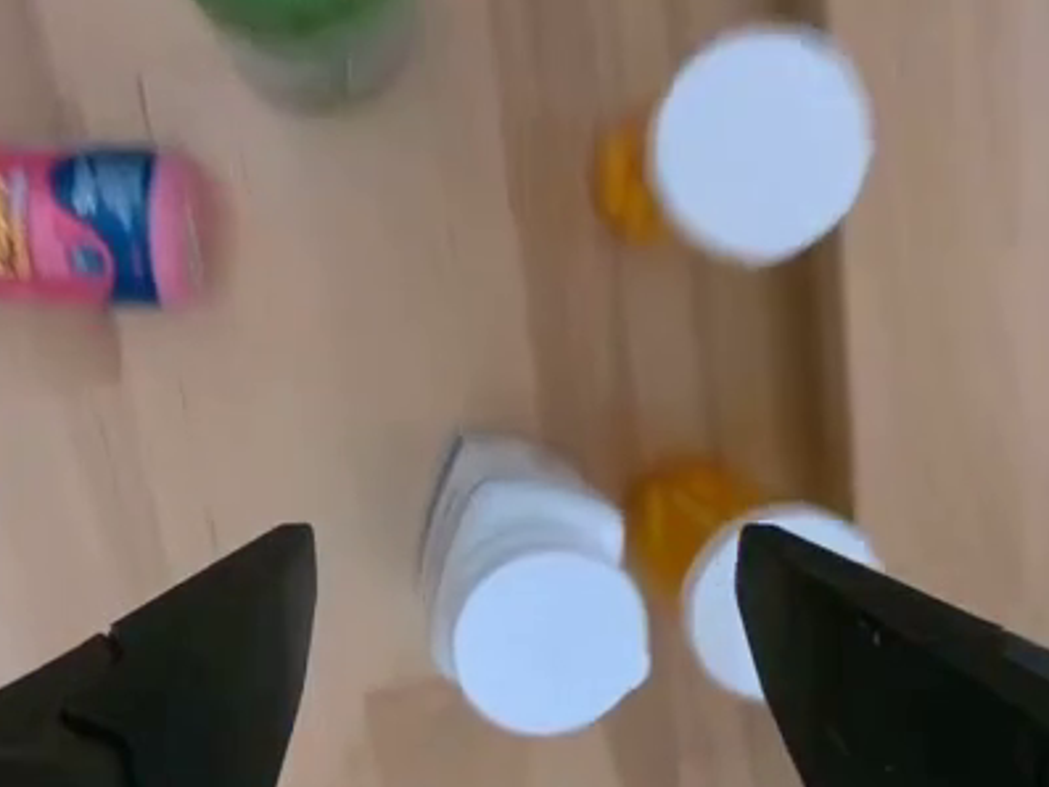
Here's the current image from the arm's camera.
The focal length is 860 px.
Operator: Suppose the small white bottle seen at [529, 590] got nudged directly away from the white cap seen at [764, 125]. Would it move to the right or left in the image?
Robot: left
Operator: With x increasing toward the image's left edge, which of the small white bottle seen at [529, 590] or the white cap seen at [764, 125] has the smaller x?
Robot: the white cap
